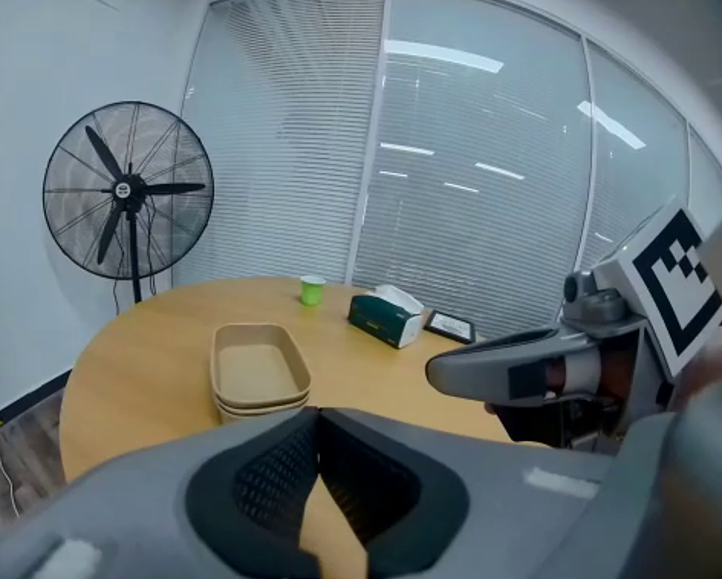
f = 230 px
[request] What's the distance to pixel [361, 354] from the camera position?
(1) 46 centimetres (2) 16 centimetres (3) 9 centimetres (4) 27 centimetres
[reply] (1)
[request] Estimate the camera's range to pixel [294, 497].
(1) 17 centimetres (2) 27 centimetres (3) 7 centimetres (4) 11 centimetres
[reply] (3)
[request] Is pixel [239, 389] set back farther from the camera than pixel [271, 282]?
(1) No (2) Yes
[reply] (1)
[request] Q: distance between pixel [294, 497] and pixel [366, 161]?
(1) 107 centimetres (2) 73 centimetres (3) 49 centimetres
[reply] (1)
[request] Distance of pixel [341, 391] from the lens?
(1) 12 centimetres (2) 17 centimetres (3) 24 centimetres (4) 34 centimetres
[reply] (4)
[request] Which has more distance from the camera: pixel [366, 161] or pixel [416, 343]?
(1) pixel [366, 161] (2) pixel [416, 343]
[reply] (1)
